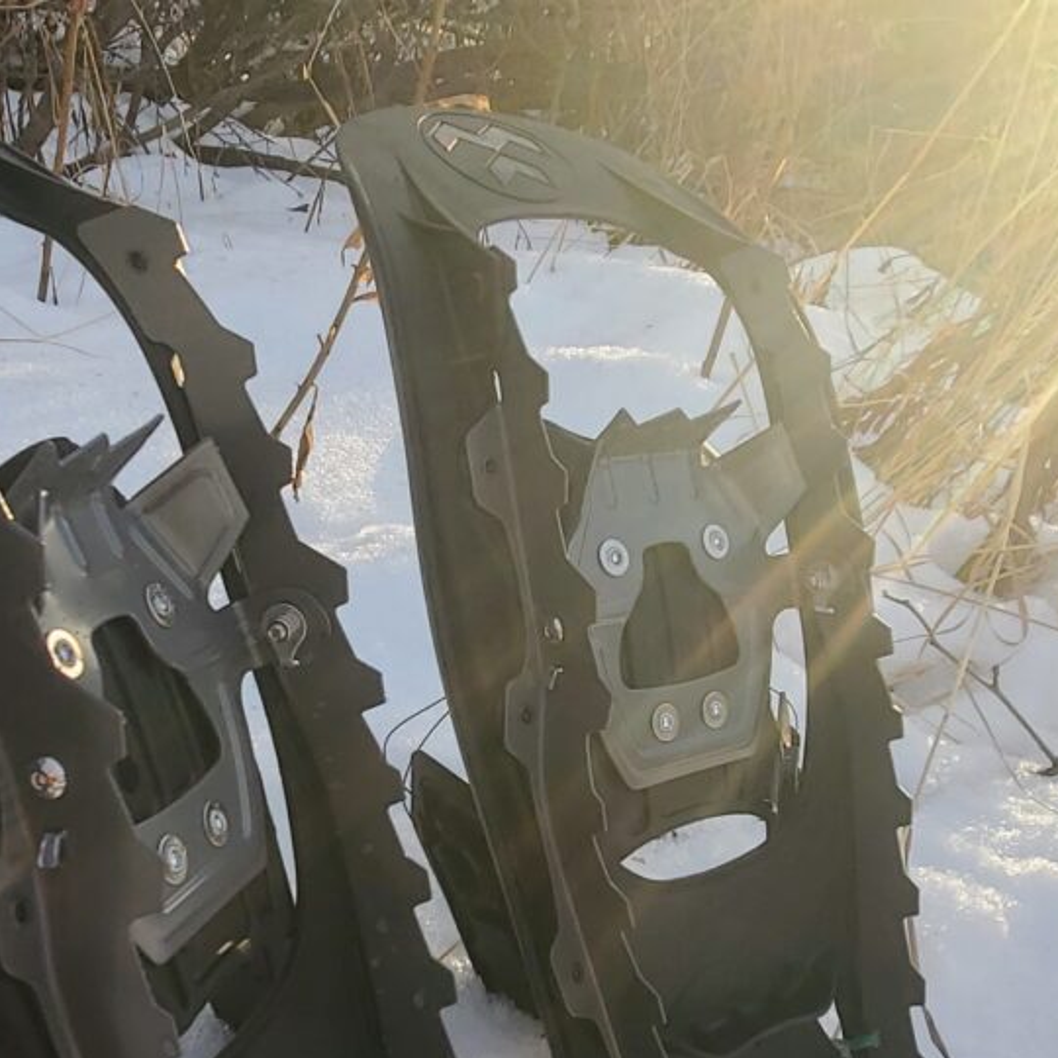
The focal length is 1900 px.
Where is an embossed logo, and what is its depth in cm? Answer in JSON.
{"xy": [492, 155], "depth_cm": 88.9}
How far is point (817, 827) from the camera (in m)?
0.895
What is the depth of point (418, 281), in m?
0.810
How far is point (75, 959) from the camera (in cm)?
66.4
